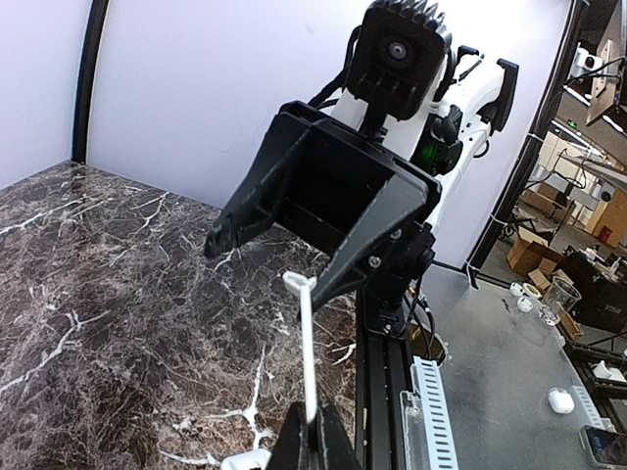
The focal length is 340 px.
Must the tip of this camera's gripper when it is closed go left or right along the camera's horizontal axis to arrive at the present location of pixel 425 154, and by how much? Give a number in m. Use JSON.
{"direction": "right", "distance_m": 0.099}

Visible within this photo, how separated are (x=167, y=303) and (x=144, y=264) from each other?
8.5 centimetres

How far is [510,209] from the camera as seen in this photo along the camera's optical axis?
0.65 meters

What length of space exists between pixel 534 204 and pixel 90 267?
5.20 m

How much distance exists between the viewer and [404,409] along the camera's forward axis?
13.83 inches

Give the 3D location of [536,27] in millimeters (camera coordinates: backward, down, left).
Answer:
(-484, -430, -476)

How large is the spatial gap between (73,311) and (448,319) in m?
0.57

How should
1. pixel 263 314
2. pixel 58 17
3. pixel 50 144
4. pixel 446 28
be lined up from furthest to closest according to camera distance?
pixel 50 144
pixel 58 17
pixel 263 314
pixel 446 28

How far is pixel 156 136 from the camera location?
0.71 metres

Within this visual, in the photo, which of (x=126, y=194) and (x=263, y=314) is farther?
(x=126, y=194)

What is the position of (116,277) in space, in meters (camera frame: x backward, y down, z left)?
(-0.404, 0.055, 0.256)

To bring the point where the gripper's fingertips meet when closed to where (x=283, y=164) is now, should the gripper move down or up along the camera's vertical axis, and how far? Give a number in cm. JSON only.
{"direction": "up", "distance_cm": 8.7}

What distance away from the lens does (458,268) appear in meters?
0.74

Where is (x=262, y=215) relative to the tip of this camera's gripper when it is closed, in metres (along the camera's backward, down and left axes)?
(-0.086, -0.065, 0.026)

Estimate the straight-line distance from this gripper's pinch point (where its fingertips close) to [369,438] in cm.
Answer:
28.0

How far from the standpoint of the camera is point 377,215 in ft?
0.47

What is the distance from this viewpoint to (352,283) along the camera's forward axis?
170 mm

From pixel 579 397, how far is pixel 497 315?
0.25 meters

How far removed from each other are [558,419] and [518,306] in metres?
0.33

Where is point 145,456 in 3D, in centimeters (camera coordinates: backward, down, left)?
(-22.5, 19.1, 13.9)

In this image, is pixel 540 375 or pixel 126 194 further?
pixel 126 194

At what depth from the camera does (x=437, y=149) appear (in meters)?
0.26

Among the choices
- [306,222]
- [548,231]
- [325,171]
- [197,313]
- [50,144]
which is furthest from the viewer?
[548,231]

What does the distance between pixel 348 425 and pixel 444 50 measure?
34.6 centimetres

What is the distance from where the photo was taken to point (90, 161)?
0.76 m

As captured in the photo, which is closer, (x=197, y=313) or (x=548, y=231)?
(x=197, y=313)

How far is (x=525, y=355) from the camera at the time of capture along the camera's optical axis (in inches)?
19.99
